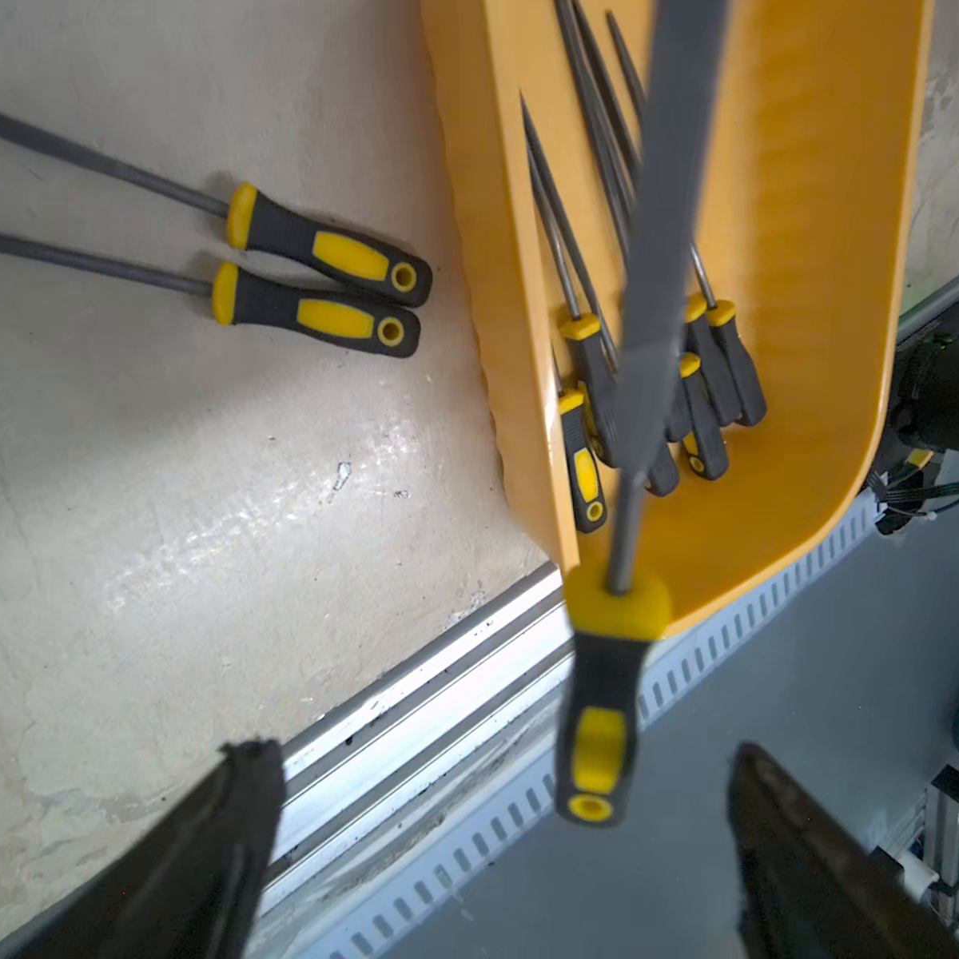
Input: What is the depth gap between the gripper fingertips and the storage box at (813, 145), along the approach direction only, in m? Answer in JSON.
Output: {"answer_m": 0.181}
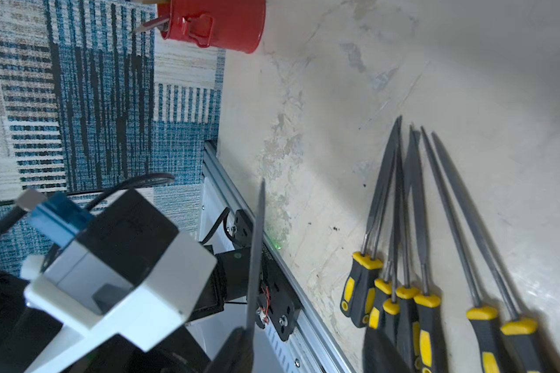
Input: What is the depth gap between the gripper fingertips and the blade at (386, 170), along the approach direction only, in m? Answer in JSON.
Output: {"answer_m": 0.161}
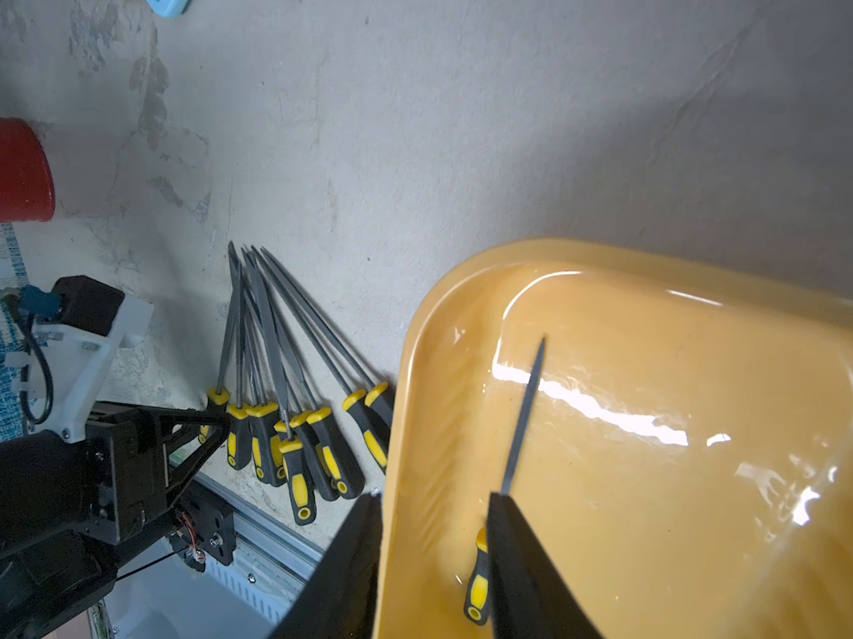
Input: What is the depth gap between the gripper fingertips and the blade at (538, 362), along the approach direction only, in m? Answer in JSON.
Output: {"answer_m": 0.080}
